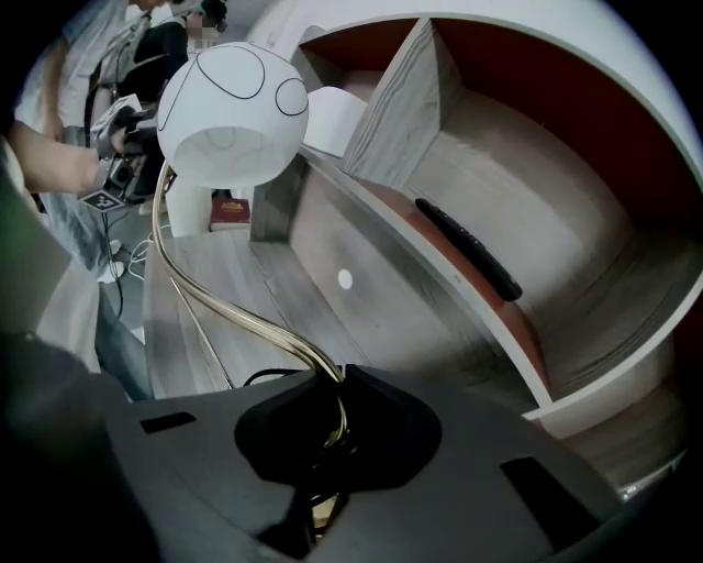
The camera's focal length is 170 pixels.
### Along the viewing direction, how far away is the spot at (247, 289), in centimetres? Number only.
39.4

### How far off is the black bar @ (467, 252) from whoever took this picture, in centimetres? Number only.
15.6

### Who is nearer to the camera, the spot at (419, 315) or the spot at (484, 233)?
spot at (484, 233)

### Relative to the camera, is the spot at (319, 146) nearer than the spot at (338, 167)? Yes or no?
No.

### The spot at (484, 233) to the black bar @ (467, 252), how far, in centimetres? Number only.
7.5

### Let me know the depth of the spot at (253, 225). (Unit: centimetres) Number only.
46.5

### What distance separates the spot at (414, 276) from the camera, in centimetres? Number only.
27.6

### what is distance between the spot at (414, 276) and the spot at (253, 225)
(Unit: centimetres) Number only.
48.7

